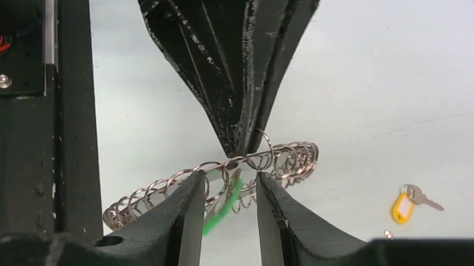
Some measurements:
**Is the gap between the fingertips and the yellow-tagged key smaller than 60 centimetres?**
yes

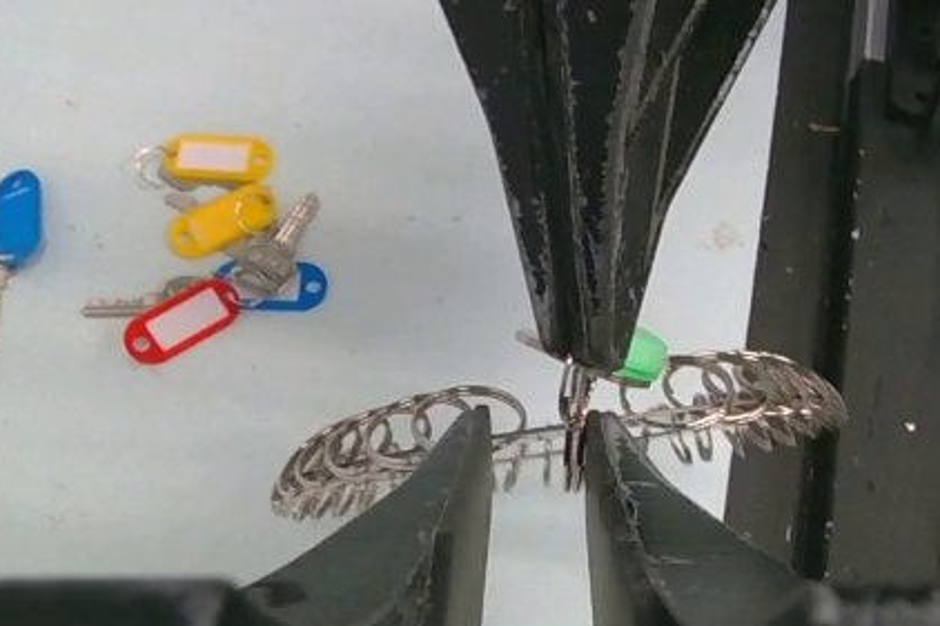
**Is the gap between the fingertips and the yellow-tagged key near [212, 226] smaller than 10 centimetres?**
no

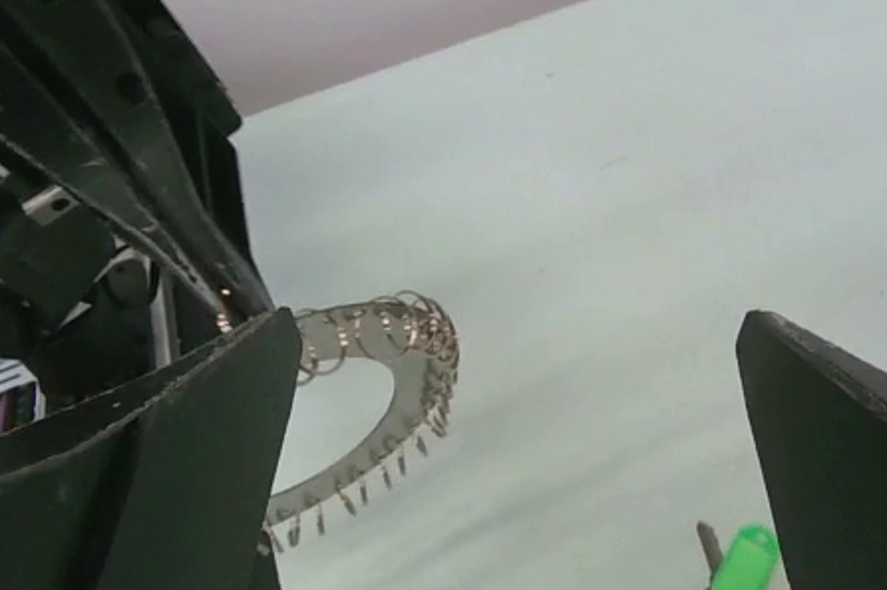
**Is the gap between the fingertips and the green tag smaller than 10 centimetres?**
no

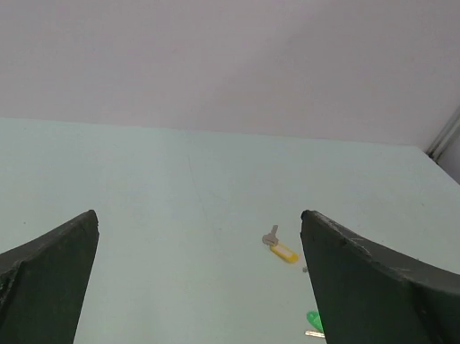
**Is the gap between the fingertips and the yellow tag smaller than 20 centimetres?**
no

